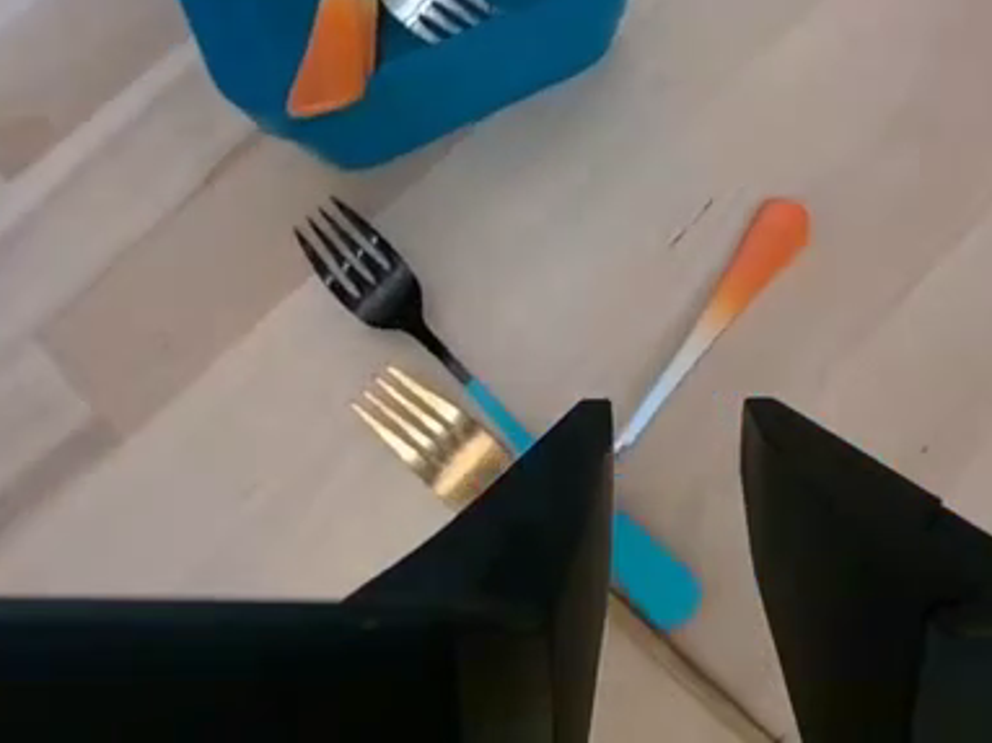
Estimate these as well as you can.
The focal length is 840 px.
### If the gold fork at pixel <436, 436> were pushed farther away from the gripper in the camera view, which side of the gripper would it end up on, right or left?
Left.

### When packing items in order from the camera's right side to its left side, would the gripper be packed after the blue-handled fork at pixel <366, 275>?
No.

